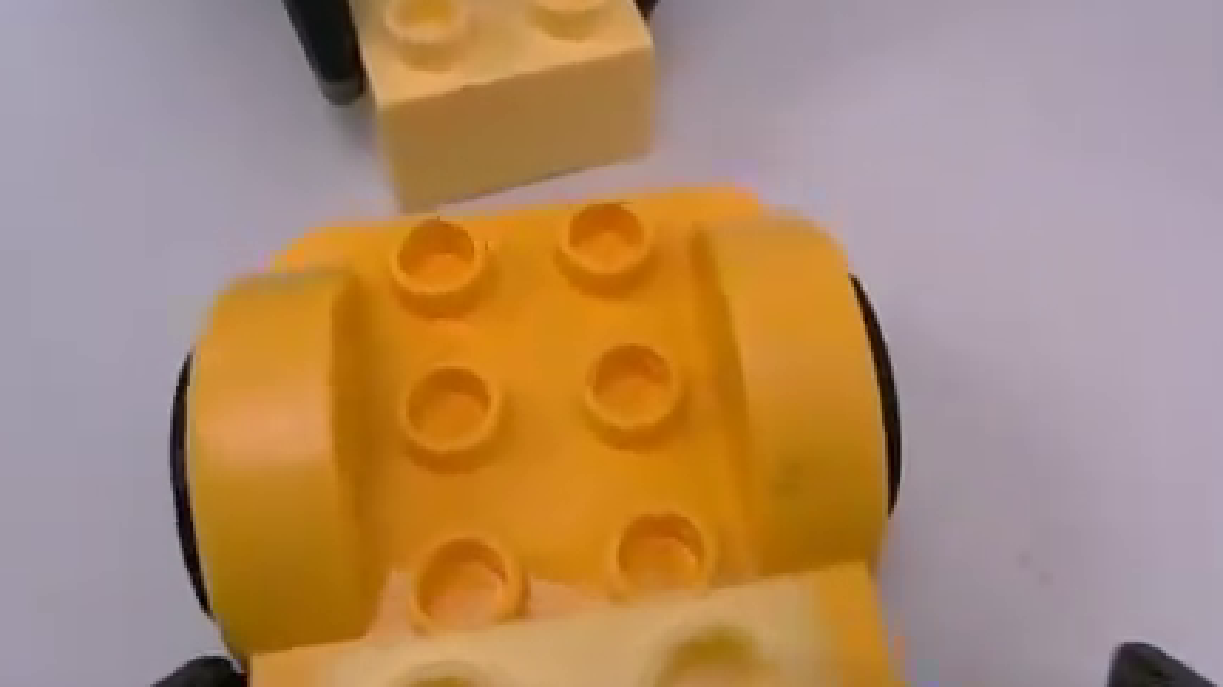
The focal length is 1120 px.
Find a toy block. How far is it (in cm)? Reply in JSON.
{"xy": [469, 421], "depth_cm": 10.1}
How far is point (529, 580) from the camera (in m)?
0.093
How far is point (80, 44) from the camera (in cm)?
15.3
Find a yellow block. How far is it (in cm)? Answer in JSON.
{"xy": [506, 46], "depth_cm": 12.7}
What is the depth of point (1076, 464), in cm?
12.4
